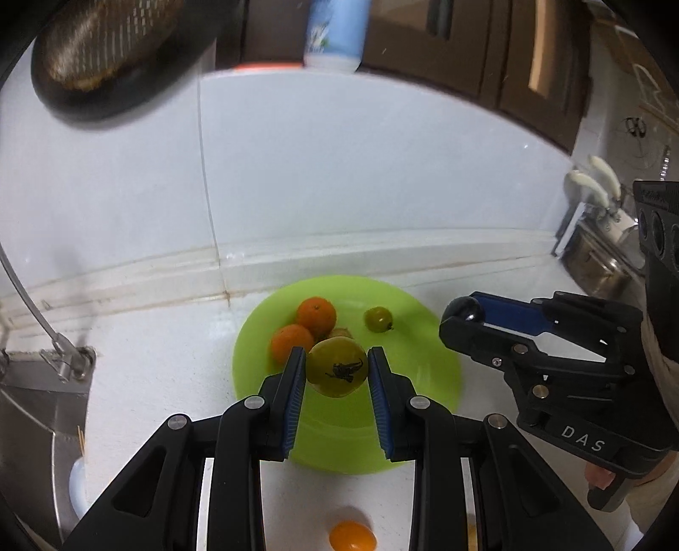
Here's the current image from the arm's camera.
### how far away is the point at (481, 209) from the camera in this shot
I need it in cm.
~34.7 centimetres

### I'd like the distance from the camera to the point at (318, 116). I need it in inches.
~8.1 inches

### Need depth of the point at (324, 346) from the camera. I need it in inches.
~4.5 inches

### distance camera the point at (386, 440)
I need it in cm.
~6.9 centimetres

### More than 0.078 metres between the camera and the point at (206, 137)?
yes

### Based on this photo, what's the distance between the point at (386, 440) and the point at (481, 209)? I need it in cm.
~38.8 centimetres

